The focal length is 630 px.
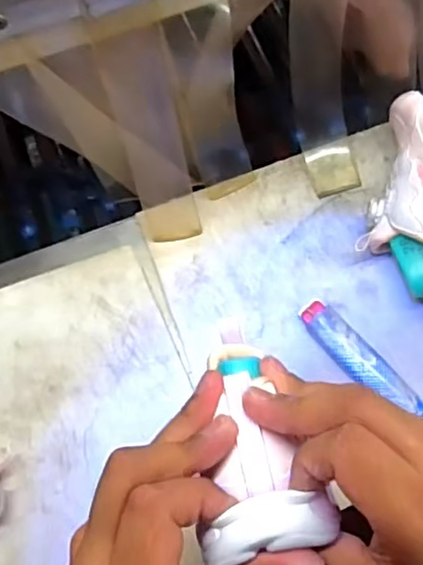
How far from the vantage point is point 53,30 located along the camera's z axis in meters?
0.394

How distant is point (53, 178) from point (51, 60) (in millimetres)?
232

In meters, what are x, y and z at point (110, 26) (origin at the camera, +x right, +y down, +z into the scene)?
(-0.060, -0.158, 0.399)

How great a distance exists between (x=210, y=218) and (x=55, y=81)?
0.590ft

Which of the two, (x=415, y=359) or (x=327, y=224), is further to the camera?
(x=327, y=224)

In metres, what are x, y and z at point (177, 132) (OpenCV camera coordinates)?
(-0.025, -0.116, 0.494)

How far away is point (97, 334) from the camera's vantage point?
533mm

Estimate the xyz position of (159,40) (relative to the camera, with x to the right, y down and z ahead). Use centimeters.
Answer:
(-3.2, -15.8, 41.9)

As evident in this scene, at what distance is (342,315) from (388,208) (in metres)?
0.096

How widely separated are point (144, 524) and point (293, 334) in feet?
0.896

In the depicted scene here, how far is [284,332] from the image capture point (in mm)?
514

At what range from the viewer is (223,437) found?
0.956 ft

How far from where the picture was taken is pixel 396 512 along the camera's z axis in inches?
9.68

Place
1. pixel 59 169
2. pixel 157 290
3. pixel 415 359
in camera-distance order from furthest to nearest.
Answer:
pixel 59 169
pixel 157 290
pixel 415 359

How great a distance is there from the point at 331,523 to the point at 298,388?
0.065m

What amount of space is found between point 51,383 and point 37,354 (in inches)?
1.08

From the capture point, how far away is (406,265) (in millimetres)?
483

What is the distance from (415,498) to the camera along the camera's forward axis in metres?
0.245

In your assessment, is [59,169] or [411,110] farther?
[59,169]

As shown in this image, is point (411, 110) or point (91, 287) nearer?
point (411, 110)

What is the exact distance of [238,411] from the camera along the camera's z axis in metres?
0.296

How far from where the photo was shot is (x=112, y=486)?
0.276m

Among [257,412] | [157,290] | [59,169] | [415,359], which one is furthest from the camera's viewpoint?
[59,169]
